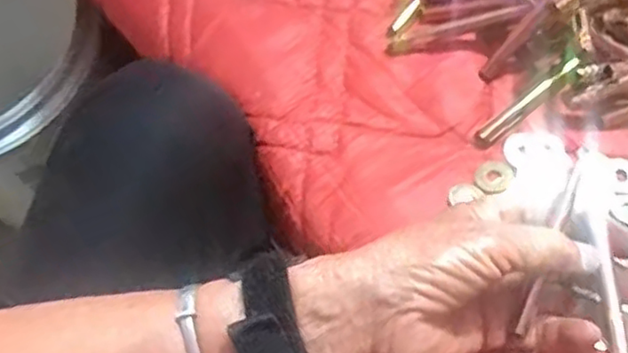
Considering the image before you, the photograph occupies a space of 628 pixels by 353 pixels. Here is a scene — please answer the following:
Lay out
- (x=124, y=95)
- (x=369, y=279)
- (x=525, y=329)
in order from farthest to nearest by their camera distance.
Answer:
(x=124, y=95) > (x=525, y=329) > (x=369, y=279)

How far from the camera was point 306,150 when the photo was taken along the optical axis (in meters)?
0.41

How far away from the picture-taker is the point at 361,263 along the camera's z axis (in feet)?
0.97

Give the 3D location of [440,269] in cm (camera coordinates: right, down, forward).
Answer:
(5.4, 4.0, 29.0)

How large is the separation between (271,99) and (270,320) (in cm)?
16.9

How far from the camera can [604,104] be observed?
0.39 meters

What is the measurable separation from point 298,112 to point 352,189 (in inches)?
2.37

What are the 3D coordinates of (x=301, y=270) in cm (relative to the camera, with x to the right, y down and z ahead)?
(-0.5, 4.1, 30.0)

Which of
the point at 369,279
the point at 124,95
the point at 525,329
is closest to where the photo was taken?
the point at 369,279

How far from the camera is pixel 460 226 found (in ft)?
0.98

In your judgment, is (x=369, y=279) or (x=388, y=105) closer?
(x=369, y=279)

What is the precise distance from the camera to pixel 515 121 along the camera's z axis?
402 mm

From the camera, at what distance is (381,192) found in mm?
391

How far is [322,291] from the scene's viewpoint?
0.962ft

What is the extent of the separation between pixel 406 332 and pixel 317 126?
15.9 cm

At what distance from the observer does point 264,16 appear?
44.6 cm

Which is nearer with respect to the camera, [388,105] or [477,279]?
[477,279]

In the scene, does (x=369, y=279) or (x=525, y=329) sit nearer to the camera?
(x=369, y=279)

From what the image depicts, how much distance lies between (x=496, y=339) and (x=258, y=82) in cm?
20.7

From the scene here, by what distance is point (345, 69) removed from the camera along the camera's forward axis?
42.9 centimetres

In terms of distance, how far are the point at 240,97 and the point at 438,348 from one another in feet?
0.64

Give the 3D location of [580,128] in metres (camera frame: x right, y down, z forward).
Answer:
(0.157, -0.029, 0.394)

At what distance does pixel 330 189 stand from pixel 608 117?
169 millimetres
